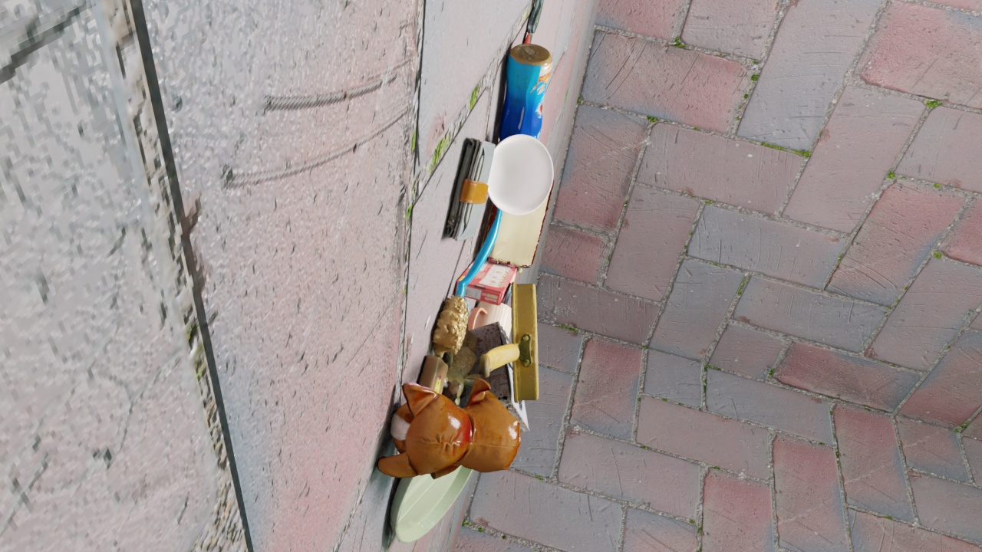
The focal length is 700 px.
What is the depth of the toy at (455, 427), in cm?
91.2
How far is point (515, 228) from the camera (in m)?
1.175
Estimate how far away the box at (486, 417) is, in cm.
130.1
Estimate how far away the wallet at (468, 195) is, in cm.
91.7
